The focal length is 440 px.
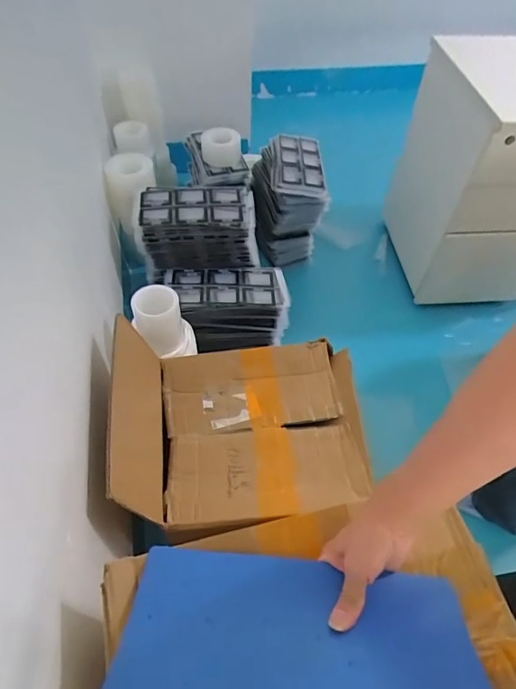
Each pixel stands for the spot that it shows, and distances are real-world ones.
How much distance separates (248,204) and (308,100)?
1533 millimetres

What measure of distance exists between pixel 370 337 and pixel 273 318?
37.5cm

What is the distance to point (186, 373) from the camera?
0.956m

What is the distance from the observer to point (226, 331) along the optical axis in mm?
1237

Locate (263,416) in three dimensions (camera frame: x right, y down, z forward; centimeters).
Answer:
(1.2, 15.2, 93.3)

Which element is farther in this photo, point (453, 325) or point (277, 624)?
point (453, 325)

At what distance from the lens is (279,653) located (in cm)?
39.7

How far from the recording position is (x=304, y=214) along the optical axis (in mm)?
1436

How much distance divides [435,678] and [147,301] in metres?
0.779

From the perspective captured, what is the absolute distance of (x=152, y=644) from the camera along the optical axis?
40.6cm

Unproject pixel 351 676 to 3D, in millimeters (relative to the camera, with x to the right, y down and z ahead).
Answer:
(80, 283, 377)

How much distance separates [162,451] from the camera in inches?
33.56

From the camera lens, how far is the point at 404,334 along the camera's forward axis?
141.6 cm

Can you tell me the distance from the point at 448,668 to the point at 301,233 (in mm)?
1307

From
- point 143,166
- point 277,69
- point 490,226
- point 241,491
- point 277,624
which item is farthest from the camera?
point 277,69

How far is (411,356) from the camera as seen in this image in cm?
136.5

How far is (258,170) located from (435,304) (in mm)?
785

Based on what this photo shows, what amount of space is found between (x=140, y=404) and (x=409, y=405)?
2.622 ft

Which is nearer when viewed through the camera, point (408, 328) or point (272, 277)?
point (272, 277)

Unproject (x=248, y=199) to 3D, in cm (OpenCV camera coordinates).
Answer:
(-2.6, -40.4, 123.2)

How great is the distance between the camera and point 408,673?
1.234ft

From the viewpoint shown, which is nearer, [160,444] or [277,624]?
[277,624]

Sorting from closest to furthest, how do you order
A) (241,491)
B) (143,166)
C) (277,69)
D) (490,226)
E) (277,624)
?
(277,624) → (241,491) → (490,226) → (143,166) → (277,69)
